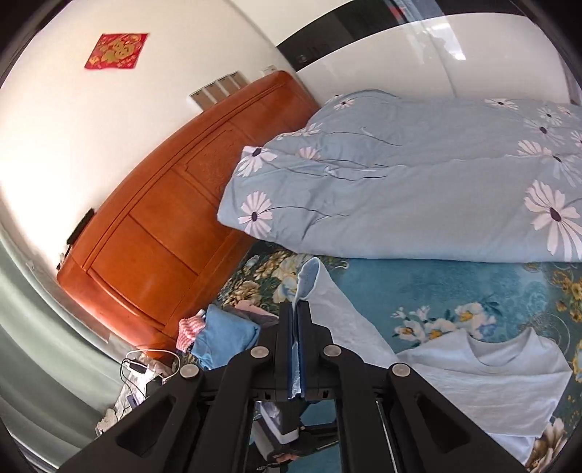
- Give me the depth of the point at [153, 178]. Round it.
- 76 centimetres
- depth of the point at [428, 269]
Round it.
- 46 centimetres
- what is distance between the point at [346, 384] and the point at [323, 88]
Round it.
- 190 centimetres
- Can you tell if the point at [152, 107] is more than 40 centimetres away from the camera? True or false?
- True
